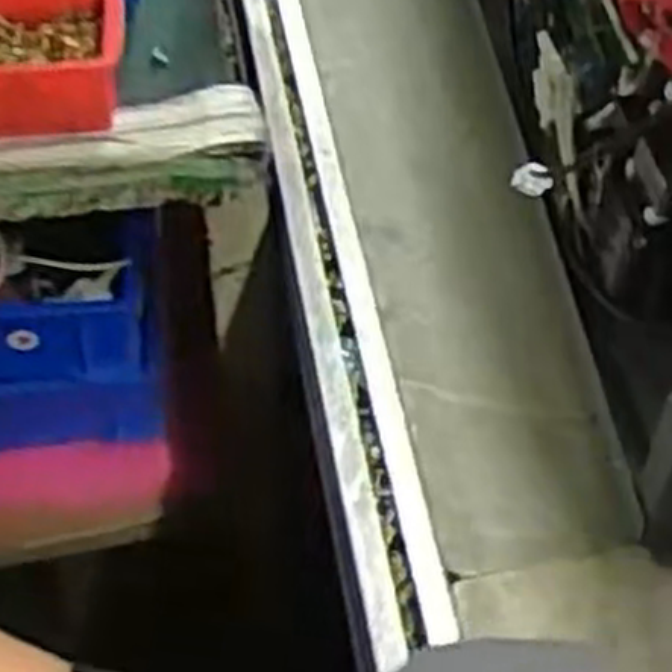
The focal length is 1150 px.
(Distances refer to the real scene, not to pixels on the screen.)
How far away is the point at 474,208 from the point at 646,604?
0.26 meters

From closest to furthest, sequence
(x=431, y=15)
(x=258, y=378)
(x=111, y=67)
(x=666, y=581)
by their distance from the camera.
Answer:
(x=666, y=581) → (x=111, y=67) → (x=431, y=15) → (x=258, y=378)

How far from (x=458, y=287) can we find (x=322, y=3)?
0.910 feet

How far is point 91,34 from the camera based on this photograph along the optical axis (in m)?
0.70

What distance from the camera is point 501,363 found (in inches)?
24.72

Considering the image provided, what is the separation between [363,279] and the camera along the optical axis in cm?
64.2

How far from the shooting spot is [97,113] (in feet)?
2.18

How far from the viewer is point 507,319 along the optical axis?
2.108 ft

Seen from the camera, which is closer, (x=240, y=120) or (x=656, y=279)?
(x=656, y=279)

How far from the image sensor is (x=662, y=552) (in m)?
0.54

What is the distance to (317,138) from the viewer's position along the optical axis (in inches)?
28.46

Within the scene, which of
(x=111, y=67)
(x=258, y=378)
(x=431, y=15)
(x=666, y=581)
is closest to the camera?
(x=666, y=581)

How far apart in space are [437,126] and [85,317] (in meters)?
0.29

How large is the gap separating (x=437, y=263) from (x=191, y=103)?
0.583 ft

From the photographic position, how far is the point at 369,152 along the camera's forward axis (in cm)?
71.8

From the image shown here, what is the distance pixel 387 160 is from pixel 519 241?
102 millimetres

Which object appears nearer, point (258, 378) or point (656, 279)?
point (656, 279)

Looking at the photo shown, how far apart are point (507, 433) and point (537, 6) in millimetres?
289

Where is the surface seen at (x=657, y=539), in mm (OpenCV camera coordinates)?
(152, 96, 545)

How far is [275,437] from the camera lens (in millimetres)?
987

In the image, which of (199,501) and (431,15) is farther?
(199,501)

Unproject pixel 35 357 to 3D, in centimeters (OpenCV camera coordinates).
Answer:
(-21.2, 1.3, 86.7)

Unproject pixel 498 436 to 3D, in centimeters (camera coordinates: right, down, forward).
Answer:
(8.4, 5.1, 59.9)
